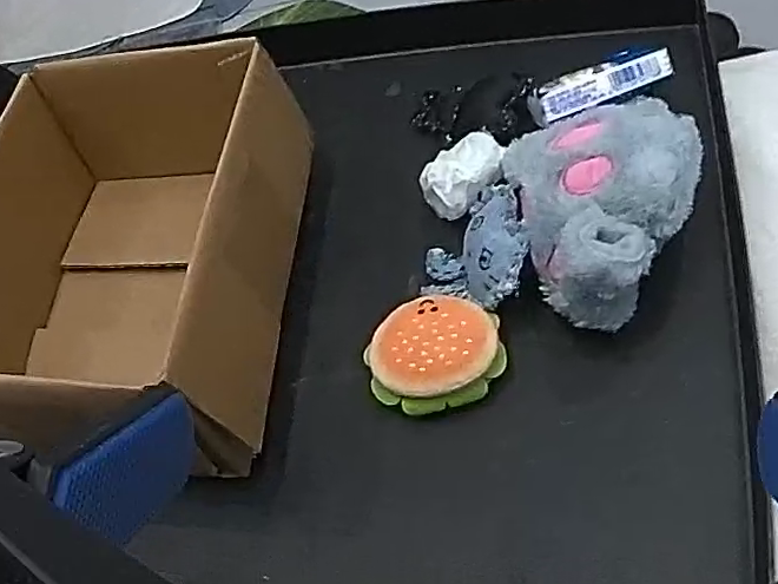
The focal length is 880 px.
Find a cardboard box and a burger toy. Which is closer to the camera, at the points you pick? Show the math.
Cardboard box: pixel (118, 243), depth ≈ 46.6 cm
Burger toy: pixel (433, 355), depth ≈ 36.9 cm
Compare the depths: 36.9 < 46.6
Closer to the camera: burger toy
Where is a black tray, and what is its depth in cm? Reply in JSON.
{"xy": [602, 489], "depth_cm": 34.5}
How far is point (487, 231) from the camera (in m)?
0.404
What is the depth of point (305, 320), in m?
0.428
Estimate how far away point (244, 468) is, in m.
0.366
